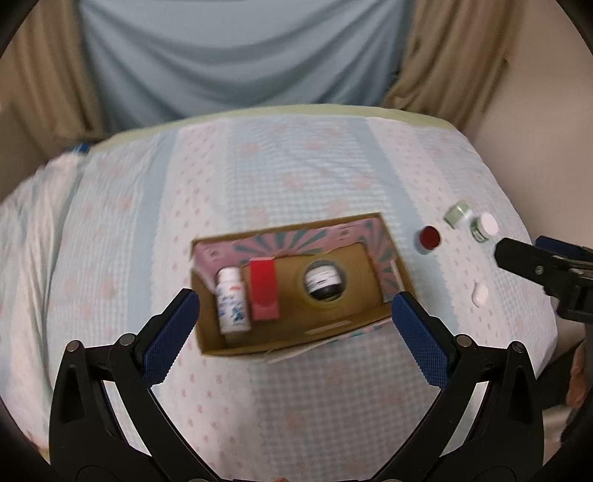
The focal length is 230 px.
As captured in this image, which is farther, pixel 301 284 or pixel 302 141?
pixel 302 141

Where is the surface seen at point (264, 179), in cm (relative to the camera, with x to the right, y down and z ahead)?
(-7.0, -11.5, 50.0)

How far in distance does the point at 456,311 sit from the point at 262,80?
38.05 inches

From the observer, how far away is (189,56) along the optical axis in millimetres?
576

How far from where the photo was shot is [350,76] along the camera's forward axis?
0.791 meters

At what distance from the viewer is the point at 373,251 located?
1.313ft

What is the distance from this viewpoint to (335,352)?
32.9 centimetres

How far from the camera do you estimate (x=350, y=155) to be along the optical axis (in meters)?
0.560

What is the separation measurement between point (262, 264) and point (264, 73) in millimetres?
755

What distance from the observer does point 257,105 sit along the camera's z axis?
841 mm

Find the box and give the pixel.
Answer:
(371, 326)

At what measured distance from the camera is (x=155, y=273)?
368mm

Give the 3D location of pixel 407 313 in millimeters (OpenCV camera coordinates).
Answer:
(48, 36, 86)

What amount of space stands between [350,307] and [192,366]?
286 millimetres

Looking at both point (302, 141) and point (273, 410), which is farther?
point (302, 141)

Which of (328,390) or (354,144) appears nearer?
(328,390)

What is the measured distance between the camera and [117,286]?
342 mm

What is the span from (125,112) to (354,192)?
3.158 feet
